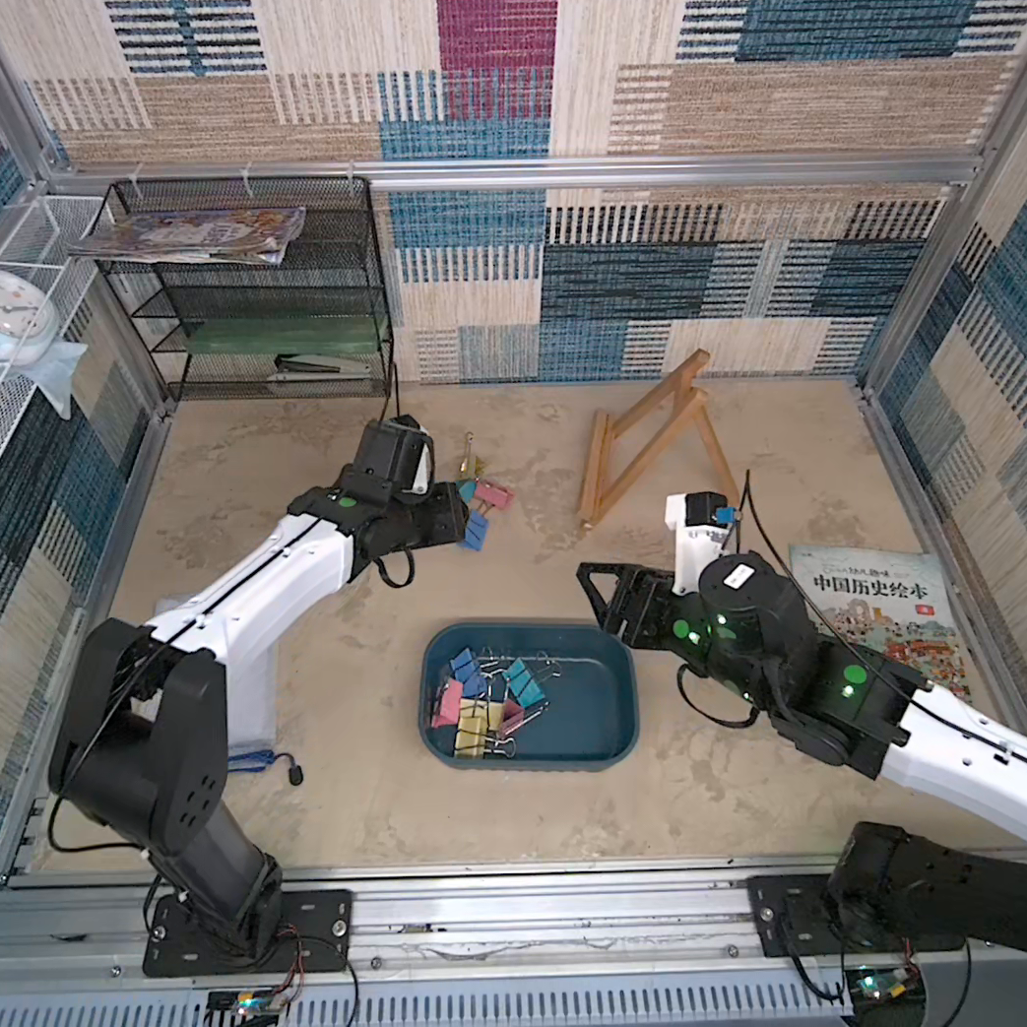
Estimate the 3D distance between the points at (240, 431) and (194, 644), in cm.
74.2
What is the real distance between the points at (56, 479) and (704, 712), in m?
0.849
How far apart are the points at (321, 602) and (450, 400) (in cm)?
65.5
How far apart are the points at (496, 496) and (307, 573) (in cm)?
51.9
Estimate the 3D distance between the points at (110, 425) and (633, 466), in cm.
77.7
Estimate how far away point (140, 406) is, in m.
1.219
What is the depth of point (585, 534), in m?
1.051
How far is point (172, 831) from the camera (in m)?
0.453
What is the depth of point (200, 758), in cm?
45.9
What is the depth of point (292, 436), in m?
1.164
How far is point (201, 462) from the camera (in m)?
1.138
